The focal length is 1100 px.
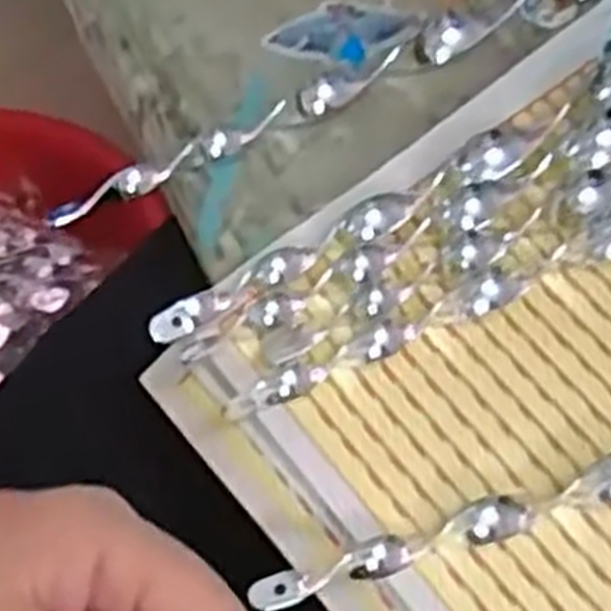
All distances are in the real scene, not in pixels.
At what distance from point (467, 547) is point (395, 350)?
6.8 centimetres

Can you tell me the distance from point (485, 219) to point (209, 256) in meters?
0.099

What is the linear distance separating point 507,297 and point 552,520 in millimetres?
75

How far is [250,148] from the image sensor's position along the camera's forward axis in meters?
0.411

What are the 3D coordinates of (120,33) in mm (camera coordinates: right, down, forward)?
(-75, -111, 442)

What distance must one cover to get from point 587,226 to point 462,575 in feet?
0.409

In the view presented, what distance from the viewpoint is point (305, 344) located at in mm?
367

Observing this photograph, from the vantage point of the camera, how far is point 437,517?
34.6 cm

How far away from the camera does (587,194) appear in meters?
0.386

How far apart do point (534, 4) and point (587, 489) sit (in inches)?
7.99

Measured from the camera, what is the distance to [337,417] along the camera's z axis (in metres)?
0.360

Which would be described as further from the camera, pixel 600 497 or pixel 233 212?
pixel 233 212

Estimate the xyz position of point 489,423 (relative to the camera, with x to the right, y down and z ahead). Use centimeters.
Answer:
(6.0, 3.8, 36.3)

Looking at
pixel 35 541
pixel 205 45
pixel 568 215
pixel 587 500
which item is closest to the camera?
pixel 35 541

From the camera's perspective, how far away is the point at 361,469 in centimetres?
35.4

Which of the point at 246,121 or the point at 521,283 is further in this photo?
the point at 246,121

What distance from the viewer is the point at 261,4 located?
1.468 feet

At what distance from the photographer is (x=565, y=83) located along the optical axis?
0.413 metres

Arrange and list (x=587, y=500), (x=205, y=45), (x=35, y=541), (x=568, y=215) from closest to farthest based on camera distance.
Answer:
(x=35, y=541)
(x=587, y=500)
(x=568, y=215)
(x=205, y=45)

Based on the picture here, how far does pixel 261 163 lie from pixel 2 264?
0.587 meters

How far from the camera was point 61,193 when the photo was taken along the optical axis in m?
1.093

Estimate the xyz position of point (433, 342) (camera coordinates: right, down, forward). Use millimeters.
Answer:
(43, 12, 372)
